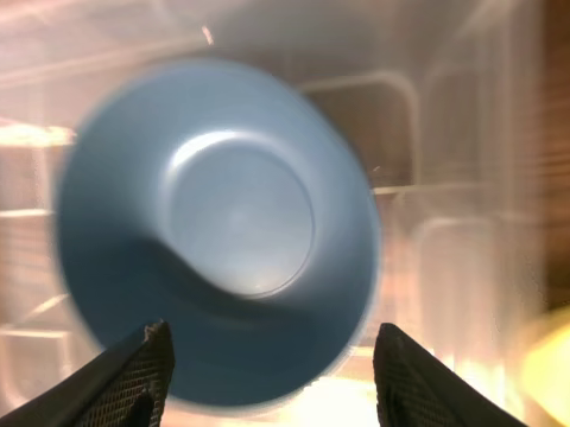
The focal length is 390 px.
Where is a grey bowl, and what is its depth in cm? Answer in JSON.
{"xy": [217, 225], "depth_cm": 27.4}
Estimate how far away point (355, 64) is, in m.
0.244
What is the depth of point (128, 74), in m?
0.291
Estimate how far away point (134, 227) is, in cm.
24.7
